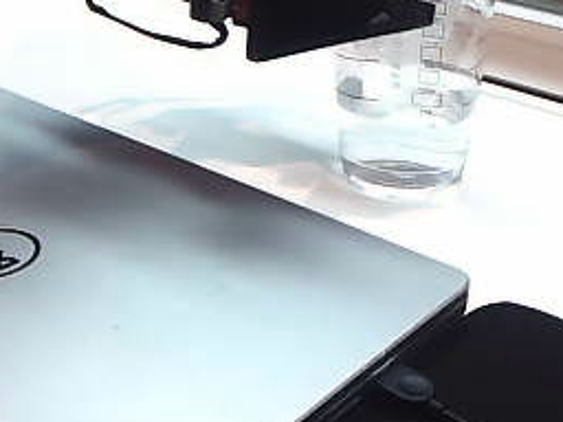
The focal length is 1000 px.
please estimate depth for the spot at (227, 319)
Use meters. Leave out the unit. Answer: 0.368
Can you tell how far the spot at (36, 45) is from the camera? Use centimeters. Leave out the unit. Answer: 69.3
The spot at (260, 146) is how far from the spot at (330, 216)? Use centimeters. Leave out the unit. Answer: 8.9
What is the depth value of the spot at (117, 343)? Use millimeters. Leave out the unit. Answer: 356
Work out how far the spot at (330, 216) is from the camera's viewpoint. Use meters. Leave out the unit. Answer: 0.482
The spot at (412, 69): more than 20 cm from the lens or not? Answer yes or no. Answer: yes
